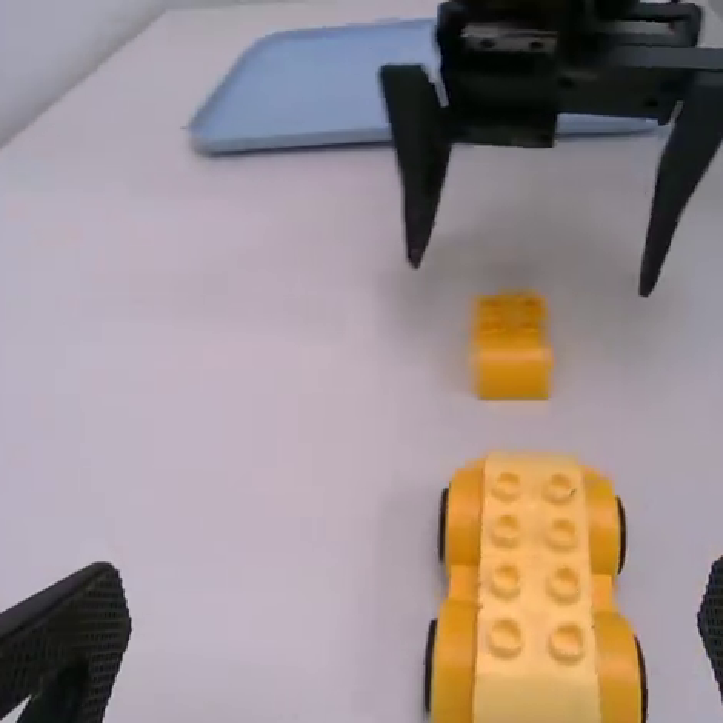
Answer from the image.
In this image, the brick located at (513, 353) sits on the gripper's right.
